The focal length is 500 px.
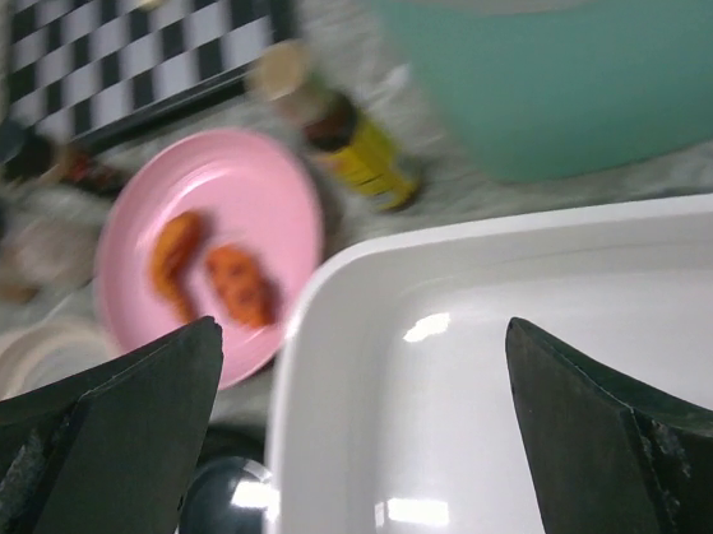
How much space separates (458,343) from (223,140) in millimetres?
237

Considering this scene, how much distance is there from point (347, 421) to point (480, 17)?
240mm

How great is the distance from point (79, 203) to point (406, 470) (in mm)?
383

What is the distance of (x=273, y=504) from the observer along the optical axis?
0.841ft

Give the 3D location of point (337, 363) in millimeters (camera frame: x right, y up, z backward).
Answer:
(-11, -58, -303)

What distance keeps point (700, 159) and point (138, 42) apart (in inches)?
18.01

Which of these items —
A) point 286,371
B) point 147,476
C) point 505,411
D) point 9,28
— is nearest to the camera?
point 147,476

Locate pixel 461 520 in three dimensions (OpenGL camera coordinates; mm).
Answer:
(62, -150, -292)

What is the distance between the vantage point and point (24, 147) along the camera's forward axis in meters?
0.361

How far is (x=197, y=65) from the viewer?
424 millimetres

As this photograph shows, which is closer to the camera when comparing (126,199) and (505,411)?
(505,411)

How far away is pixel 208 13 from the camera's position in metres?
0.430

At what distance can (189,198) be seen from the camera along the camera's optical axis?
41.9cm

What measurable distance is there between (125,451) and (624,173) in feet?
0.988

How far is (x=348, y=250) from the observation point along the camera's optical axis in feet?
0.881

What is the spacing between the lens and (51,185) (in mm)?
397

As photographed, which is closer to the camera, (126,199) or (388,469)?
(388,469)

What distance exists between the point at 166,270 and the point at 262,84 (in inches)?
8.54

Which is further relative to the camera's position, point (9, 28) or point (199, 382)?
point (9, 28)

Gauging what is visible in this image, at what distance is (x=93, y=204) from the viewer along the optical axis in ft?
1.541

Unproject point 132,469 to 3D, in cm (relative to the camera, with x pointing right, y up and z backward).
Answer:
(-4.3, -3.9, -9.8)

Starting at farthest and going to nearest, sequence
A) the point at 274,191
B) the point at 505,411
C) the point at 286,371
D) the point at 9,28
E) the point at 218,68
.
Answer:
1. the point at 9,28
2. the point at 218,68
3. the point at 274,191
4. the point at 505,411
5. the point at 286,371

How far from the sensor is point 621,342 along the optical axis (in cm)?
27.7
